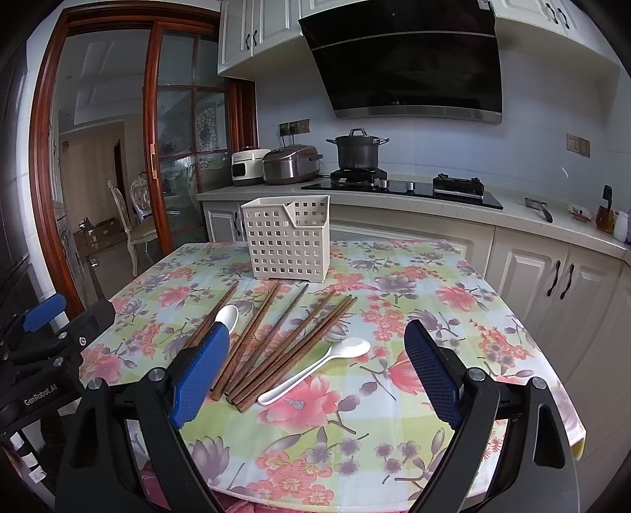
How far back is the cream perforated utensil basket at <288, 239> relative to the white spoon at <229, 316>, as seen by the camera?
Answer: ~81 mm
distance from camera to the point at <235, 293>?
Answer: ~429 mm
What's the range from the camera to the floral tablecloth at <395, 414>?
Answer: ~197 mm
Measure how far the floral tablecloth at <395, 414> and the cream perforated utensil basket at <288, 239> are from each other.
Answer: ~322 mm
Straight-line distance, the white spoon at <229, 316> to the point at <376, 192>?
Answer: ~689 mm
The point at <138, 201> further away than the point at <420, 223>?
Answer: yes
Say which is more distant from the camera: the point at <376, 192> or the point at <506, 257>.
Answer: the point at <376, 192>
